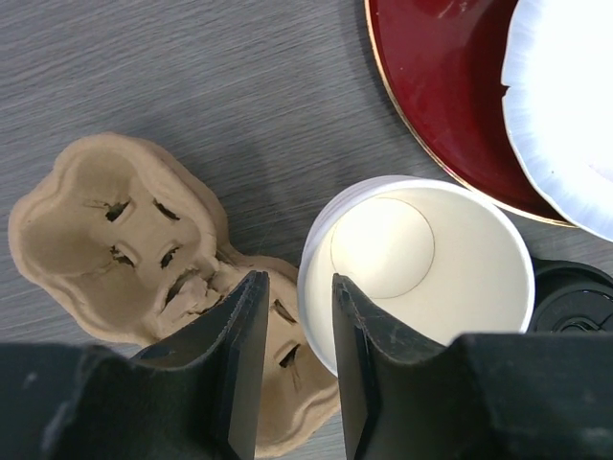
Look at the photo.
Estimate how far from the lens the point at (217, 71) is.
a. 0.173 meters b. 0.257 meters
b
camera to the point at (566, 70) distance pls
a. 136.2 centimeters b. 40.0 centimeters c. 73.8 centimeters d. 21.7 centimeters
d
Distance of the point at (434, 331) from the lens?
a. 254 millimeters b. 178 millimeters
b
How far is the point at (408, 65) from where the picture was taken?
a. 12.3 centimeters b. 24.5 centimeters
b
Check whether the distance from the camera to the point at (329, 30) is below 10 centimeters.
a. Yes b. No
b
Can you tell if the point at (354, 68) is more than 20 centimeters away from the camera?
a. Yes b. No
a
